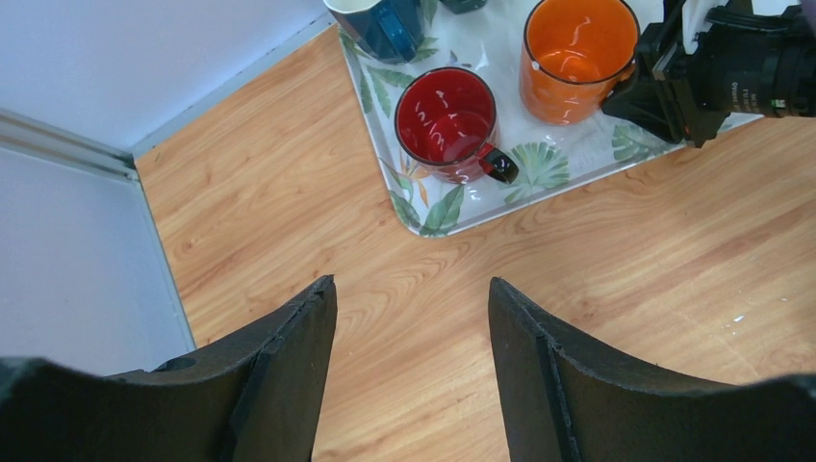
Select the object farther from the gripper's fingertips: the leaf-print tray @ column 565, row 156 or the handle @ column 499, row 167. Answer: The leaf-print tray
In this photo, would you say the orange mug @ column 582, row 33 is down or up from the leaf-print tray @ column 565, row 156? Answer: Up
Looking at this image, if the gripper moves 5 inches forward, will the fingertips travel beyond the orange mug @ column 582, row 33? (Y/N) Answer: N
